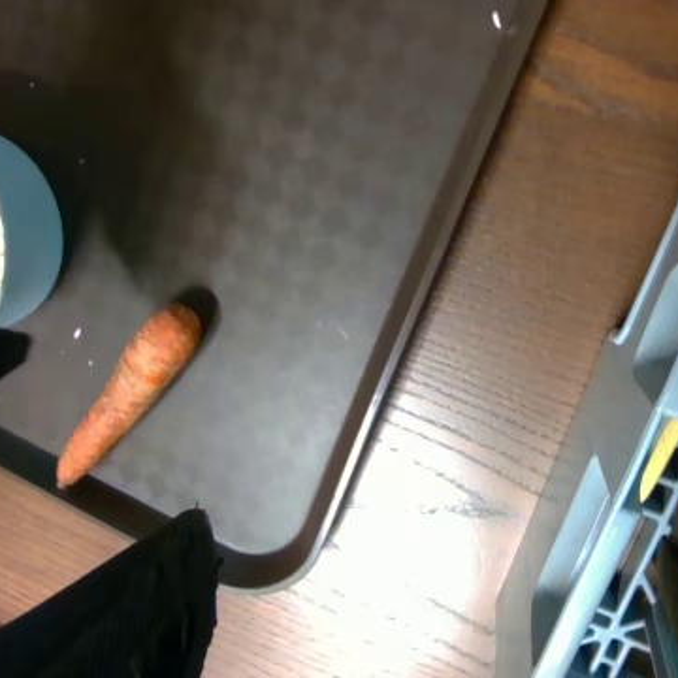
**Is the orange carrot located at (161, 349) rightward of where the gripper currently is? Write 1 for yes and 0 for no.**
0

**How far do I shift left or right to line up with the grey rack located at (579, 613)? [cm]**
4 cm to the right

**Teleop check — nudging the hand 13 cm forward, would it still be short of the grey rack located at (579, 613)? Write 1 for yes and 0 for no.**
0

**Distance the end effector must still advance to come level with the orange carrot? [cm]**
18 cm

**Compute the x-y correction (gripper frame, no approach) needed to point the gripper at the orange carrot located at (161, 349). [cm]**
12 cm to the left / 5 cm down

